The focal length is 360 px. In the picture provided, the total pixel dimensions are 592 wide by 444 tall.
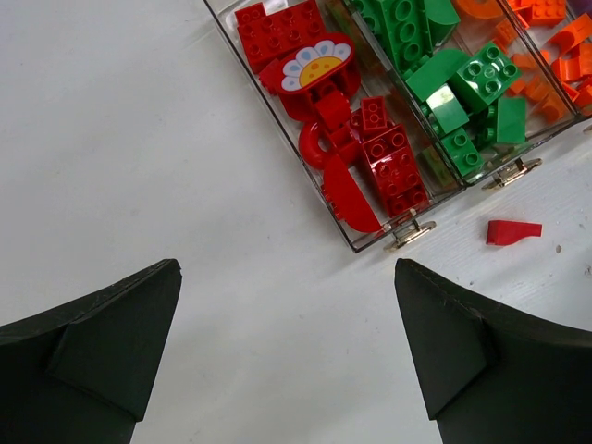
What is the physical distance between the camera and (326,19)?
278 mm

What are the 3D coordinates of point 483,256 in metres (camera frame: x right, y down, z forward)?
(0.144, 0.023, 0.281)

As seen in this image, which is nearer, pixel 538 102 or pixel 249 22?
pixel 538 102

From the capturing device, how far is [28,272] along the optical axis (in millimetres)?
311

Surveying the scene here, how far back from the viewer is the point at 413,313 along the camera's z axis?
0.127 metres

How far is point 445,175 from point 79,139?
300 millimetres

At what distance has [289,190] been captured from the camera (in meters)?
0.294

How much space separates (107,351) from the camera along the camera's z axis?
0.096 metres

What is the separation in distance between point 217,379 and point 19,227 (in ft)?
0.713

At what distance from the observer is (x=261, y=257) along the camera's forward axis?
11.63 inches

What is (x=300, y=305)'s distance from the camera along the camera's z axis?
0.292 metres

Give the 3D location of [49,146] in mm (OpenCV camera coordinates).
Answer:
(-216, -70, 311)

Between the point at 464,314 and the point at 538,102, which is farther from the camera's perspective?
the point at 538,102

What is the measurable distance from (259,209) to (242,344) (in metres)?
0.111

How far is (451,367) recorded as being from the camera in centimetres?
9.5

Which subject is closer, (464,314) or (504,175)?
(464,314)

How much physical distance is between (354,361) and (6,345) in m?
0.259

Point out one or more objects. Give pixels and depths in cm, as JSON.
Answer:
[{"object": "red bin", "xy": [281, 124], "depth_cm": 29.4}]
